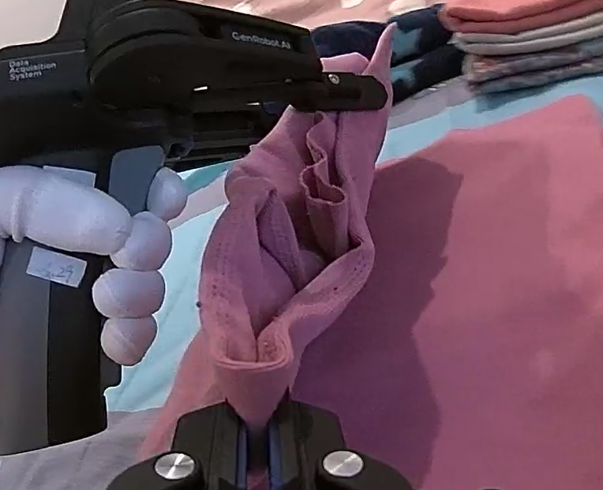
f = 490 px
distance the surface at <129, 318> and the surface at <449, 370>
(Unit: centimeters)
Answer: 12.5 cm
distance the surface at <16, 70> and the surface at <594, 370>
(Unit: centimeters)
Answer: 21.6 cm
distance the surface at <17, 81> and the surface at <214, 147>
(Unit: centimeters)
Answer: 11.8 cm
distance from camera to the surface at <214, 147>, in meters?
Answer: 0.234 m
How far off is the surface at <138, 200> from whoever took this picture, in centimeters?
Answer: 17.2 cm
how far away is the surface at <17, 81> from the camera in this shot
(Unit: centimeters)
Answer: 12.5 cm
